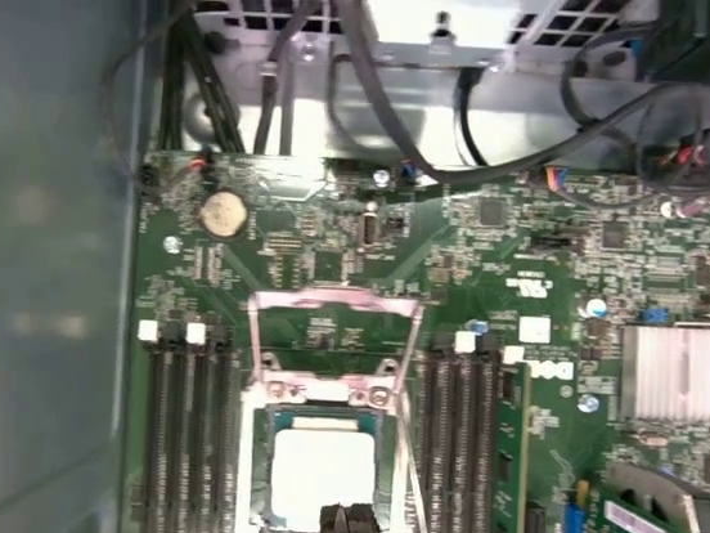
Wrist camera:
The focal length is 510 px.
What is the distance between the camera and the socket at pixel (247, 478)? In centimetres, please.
Depth: 22.9 cm.

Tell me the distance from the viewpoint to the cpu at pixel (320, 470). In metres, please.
Close to 0.224 m.

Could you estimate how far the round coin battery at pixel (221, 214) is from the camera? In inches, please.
Its depth is about 9.0 in.

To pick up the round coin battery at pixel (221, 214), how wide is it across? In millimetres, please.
Looks like 20 mm.

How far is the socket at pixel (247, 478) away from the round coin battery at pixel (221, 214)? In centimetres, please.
That's roughly 11.9 cm.

